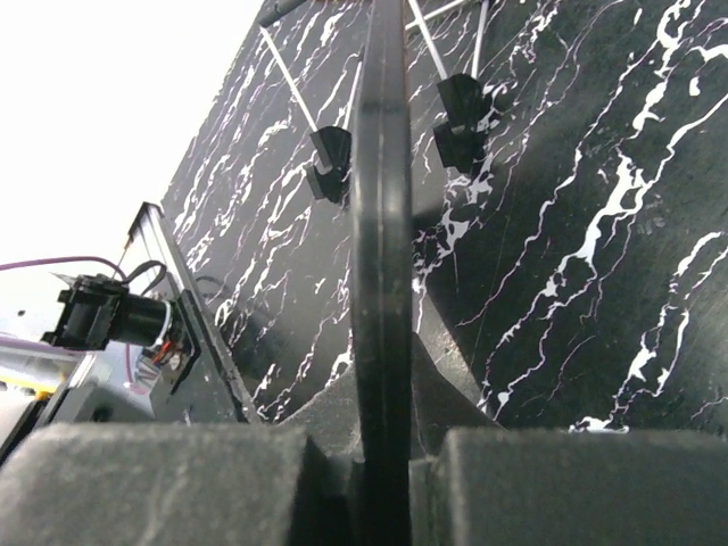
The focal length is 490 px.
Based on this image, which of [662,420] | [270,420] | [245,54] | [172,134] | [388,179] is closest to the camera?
[388,179]

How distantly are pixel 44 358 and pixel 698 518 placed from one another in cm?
106.2

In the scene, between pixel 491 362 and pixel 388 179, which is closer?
pixel 388 179

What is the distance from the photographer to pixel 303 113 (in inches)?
22.47

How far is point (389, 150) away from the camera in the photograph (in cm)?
6.2

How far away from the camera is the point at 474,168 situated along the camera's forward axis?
35.2cm

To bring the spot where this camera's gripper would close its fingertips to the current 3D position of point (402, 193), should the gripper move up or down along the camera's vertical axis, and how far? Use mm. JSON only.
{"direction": "up", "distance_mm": 29}

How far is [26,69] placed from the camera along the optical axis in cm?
70.4

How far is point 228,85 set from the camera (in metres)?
0.78

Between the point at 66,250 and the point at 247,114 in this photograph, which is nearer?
the point at 247,114

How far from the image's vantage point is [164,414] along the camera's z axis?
1.981ft

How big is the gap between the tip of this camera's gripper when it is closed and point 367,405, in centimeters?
8.4

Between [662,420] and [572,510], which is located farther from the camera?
[662,420]

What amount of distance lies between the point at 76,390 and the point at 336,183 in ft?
1.06

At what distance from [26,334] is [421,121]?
0.44 meters

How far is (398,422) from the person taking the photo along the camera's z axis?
0.07 m

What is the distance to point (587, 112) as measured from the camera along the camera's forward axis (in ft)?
0.97

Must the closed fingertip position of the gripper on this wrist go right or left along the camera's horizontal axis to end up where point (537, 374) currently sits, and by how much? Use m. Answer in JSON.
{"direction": "right", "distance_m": 0.095}

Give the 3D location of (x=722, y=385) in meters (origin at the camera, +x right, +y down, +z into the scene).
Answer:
(0.159, 0.050, 0.205)

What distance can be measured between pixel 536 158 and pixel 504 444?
31.2cm

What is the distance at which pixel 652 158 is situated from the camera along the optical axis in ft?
0.84

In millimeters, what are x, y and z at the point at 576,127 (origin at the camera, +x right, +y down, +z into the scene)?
(132, -91, 299)

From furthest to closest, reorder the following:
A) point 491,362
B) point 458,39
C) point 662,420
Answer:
point 458,39 > point 491,362 > point 662,420

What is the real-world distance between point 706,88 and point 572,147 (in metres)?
0.07

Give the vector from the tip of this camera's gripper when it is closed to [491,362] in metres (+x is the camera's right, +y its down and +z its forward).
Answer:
(0.075, 0.035, 0.146)

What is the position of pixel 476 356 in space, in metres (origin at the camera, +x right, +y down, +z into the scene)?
(0.071, 0.052, 0.305)

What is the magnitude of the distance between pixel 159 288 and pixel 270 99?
0.31 m
